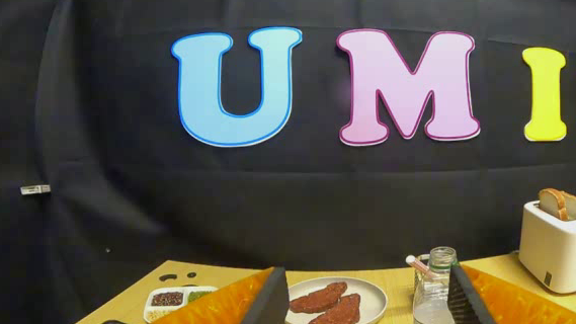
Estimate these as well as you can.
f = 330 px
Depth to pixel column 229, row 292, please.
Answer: approx. 12.9 cm
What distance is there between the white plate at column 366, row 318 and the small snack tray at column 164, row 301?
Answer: approx. 37.9 cm
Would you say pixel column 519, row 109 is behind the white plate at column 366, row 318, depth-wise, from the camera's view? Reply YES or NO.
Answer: YES
